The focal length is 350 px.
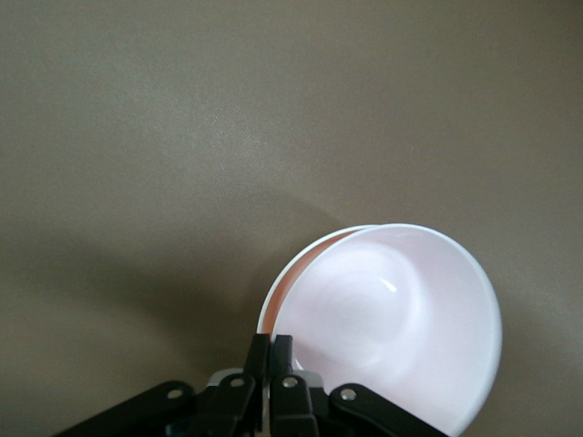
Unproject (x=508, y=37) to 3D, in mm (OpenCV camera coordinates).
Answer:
(146, -126, 238)

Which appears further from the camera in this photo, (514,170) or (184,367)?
(514,170)

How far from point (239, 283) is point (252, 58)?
0.438 feet

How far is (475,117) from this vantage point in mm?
237

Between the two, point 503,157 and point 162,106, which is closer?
point 162,106

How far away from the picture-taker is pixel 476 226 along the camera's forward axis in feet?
0.796

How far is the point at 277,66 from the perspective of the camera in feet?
0.686

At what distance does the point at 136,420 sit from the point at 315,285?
107mm

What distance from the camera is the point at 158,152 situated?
0.654 feet

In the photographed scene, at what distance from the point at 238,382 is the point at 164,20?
19.2 cm

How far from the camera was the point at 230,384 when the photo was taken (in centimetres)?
11.6

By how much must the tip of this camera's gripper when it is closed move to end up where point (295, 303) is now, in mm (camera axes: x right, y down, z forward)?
(11, -20, 21)

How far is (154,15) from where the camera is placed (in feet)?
0.637

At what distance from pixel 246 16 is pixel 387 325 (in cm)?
19.3

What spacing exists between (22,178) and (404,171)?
8.70 inches

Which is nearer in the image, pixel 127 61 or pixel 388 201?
pixel 127 61

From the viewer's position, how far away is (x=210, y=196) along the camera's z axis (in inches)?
8.14

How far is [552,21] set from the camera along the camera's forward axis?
0.797ft

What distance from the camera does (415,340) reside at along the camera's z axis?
0.611 ft

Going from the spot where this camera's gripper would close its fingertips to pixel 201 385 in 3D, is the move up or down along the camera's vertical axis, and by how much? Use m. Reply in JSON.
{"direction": "down", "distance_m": 0.037}

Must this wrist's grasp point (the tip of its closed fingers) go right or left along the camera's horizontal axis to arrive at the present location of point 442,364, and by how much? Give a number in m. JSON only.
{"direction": "right", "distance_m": 0.085}

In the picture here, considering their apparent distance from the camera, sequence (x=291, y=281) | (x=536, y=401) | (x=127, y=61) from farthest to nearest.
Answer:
(x=536, y=401) → (x=127, y=61) → (x=291, y=281)

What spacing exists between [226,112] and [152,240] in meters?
0.086

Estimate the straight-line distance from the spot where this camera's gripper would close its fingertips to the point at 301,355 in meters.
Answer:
0.027

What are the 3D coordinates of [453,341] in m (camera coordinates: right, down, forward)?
(0.079, 0.060, 0.175)

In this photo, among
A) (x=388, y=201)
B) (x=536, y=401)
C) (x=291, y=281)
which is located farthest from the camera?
(x=536, y=401)

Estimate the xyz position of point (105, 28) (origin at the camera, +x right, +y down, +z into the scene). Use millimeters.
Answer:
(-103, -105, 190)
